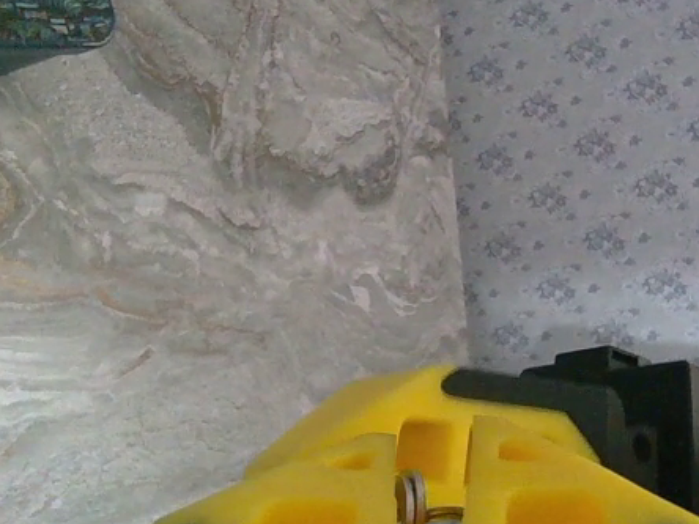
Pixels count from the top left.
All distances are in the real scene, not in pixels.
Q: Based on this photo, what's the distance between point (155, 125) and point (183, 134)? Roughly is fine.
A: 0.02 metres.
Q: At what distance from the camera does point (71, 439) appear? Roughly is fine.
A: 0.34 metres.
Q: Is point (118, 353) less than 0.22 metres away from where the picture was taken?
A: No.
